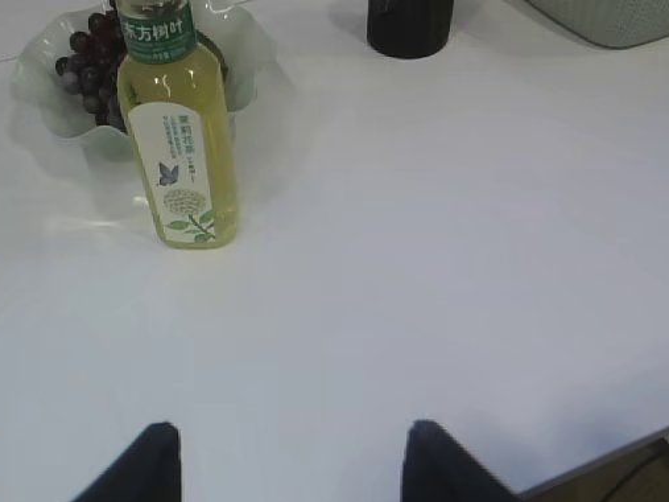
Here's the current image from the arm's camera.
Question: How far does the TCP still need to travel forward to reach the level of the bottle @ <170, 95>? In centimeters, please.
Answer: Close to 30 centimeters.

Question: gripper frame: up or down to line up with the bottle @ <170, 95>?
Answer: Move the gripper up.

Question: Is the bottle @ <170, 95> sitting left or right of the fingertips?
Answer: That's left.

